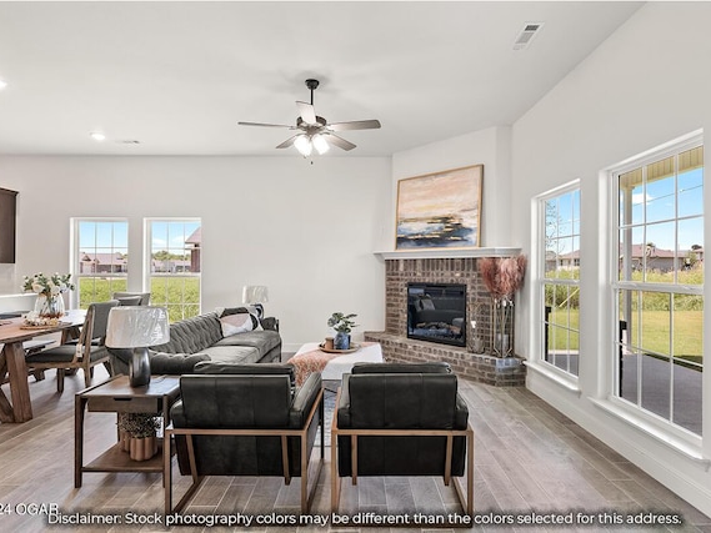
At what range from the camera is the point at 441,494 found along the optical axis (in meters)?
2.48

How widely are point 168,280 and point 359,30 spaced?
17.2 ft

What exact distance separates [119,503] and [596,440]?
3.35 meters

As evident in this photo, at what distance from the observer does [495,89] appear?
4063mm

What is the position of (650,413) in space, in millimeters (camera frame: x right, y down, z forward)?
(2042, 1021, 2853)

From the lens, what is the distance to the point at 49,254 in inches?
267

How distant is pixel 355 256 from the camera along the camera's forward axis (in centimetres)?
667

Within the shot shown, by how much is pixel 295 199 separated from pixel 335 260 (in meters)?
1.17

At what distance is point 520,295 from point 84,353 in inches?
188

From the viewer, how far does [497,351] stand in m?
4.97

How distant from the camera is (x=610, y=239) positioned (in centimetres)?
330

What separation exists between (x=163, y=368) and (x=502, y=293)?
143 inches

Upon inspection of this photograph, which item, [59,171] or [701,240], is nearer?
[701,240]

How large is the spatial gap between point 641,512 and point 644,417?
2.57ft

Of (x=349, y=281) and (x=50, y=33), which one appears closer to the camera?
(x=50, y=33)

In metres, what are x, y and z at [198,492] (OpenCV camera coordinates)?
(-0.94, 1.35, 2.53)

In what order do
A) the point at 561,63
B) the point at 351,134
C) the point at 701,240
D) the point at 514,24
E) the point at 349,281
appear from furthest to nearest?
the point at 349,281
the point at 351,134
the point at 561,63
the point at 514,24
the point at 701,240

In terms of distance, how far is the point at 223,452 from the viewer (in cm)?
231

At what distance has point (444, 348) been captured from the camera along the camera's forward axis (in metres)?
5.39

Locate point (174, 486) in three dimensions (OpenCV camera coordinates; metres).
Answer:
(-1.12, 1.36, 2.61)

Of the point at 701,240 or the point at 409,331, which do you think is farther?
the point at 409,331

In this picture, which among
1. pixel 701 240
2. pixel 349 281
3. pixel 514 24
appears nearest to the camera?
pixel 701 240

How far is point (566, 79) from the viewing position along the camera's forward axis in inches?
148
